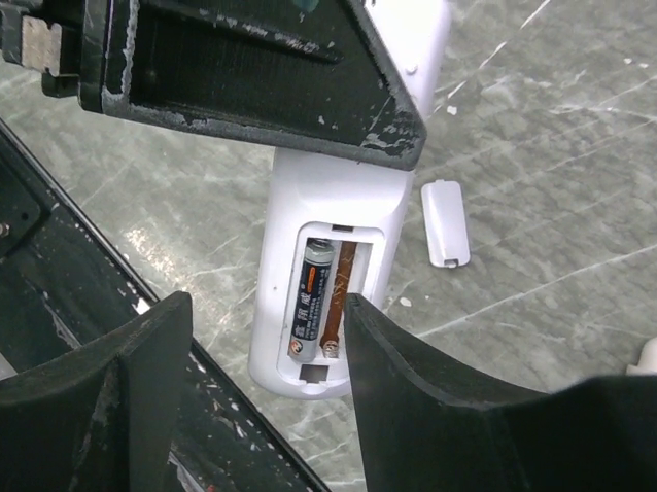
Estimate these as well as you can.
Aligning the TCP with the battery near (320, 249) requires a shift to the right.
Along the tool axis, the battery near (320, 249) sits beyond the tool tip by 0.8 cm.
